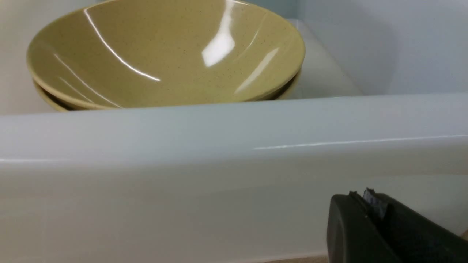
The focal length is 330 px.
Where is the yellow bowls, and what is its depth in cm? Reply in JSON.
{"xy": [165, 54], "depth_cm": 37.4}
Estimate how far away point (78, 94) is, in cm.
28.0
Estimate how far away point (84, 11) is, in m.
0.326
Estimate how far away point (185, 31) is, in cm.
38.2
